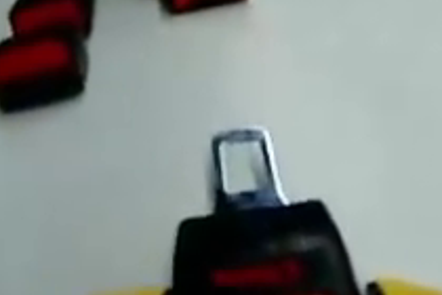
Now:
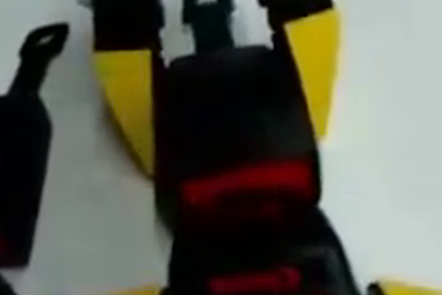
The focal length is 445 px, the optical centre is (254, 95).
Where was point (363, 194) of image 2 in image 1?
out of view
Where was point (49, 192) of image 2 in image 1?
[99, 17]
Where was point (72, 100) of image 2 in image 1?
out of view
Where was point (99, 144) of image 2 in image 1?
out of view
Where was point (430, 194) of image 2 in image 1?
out of view
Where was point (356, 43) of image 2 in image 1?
out of view
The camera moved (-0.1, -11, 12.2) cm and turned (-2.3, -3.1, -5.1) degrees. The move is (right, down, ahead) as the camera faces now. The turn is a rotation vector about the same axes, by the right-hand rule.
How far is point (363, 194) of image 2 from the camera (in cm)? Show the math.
Same point in image 1: out of view, so can't triangulate
Estimated depth ~ 15.3 cm
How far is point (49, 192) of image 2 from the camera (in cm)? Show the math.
Same point in image 1: (99, 17)
Lens distortion: too large to triangulate
Estimated depth ~ 16.1 cm
